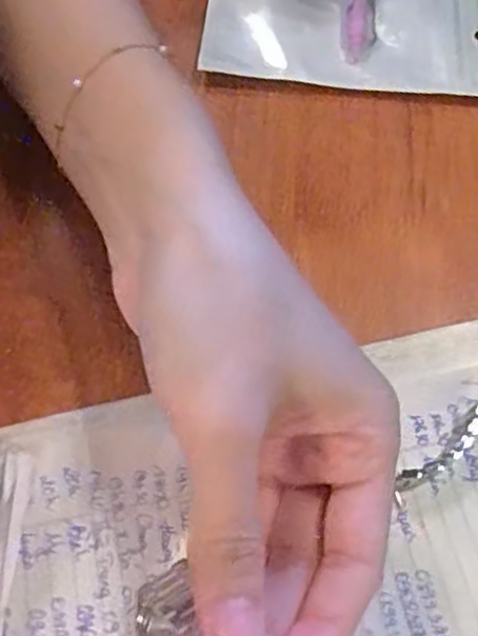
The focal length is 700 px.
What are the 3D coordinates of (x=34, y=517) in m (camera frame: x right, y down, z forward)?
(-0.063, 0.061, 0.222)

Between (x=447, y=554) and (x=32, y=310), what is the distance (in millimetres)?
173

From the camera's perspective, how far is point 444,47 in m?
0.316

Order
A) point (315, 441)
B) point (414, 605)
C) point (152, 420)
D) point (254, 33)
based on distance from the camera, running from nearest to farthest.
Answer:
point (315, 441), point (414, 605), point (152, 420), point (254, 33)

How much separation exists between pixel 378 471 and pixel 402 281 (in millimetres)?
111

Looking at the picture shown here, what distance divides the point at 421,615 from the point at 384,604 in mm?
11

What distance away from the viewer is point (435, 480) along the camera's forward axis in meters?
0.237

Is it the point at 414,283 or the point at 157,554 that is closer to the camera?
the point at 157,554

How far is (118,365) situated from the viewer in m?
0.259

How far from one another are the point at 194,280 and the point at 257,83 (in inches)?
6.76

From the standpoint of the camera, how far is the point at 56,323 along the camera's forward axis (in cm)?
26.9

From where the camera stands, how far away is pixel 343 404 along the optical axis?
0.579ft

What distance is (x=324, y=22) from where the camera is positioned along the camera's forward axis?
0.325m

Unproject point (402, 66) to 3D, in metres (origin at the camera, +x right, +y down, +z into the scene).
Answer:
(0.075, -0.115, 0.311)

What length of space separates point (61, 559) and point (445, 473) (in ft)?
0.419

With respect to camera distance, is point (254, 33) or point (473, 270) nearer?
point (473, 270)

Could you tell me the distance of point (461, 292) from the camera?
271 mm

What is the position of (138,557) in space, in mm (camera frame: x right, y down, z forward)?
(-32, 75, 226)

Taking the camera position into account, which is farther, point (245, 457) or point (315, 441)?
point (315, 441)

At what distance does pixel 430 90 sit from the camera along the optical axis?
0.307 meters

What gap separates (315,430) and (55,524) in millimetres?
96

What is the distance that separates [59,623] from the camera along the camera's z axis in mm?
218

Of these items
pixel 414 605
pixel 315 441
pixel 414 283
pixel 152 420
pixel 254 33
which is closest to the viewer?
pixel 315 441
